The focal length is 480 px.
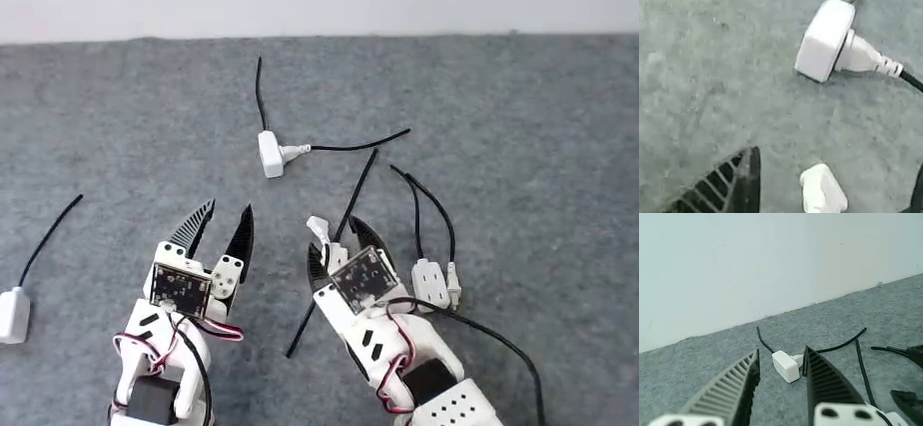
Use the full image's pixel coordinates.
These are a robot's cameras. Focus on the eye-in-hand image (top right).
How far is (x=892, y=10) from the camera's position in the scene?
13.42 inches

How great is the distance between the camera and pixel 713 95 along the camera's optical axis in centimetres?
25.6

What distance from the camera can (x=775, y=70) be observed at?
0.278 meters

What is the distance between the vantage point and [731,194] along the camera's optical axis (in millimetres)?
108

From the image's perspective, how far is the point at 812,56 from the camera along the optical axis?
265 mm

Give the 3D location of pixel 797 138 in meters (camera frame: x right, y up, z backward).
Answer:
(0.008, -0.017, -0.246)

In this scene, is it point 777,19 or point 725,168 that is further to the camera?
point 777,19

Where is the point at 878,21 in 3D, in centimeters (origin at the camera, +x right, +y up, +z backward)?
(6.8, 5.9, -32.9)

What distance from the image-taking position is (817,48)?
26.1cm

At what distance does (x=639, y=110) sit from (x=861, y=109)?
119mm

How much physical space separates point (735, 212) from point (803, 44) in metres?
0.166

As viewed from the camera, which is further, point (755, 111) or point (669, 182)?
point (755, 111)

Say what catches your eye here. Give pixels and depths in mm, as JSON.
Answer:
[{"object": "loose plug", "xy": [820, 195], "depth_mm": 203}]

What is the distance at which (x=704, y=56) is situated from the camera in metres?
0.276

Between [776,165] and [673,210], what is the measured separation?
134 millimetres

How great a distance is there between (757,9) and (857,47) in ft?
0.260

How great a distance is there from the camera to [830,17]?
273mm

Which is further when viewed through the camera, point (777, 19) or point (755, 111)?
point (777, 19)
